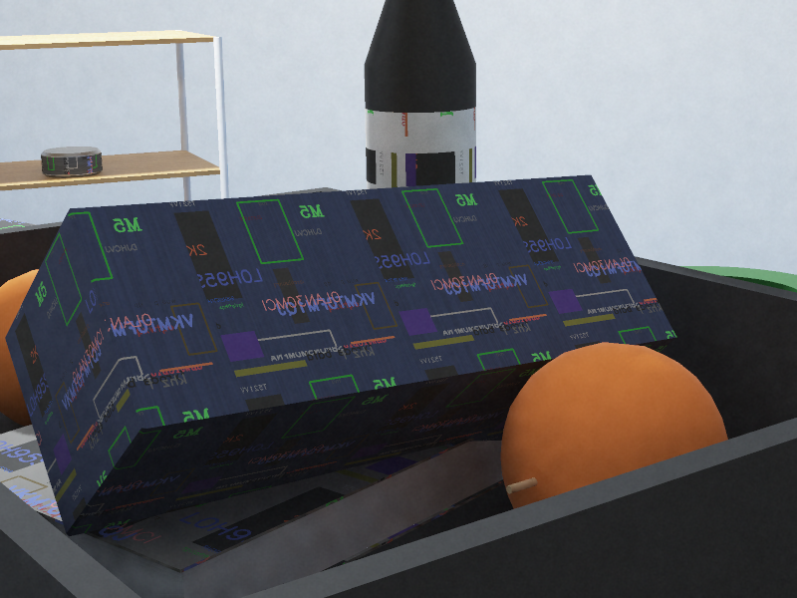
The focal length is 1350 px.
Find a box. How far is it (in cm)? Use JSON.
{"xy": [306, 332], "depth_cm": 39.2}
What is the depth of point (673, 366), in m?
0.412
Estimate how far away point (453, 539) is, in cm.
28.0
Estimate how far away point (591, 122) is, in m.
3.654
